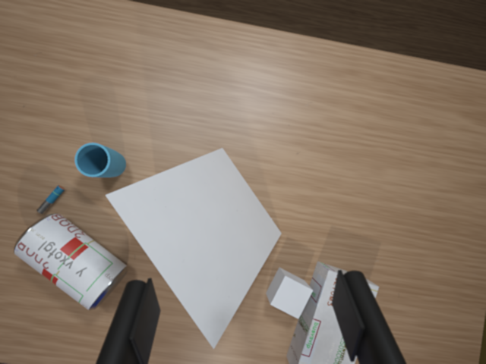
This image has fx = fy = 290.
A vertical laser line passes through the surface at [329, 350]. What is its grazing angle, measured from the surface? 90 deg.
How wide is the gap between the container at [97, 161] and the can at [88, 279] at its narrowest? 6.9 centimetres.
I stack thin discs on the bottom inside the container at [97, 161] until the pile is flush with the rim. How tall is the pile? 6.2 centimetres.
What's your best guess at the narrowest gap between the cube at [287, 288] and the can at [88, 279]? 19.4 centimetres.
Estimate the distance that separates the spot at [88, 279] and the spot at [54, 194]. 13.4 centimetres.
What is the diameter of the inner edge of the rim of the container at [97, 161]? 3.6 centimetres.
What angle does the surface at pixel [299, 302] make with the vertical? 90 deg.
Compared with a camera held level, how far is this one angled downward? 86 deg.
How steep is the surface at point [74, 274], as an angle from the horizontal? 6 deg.
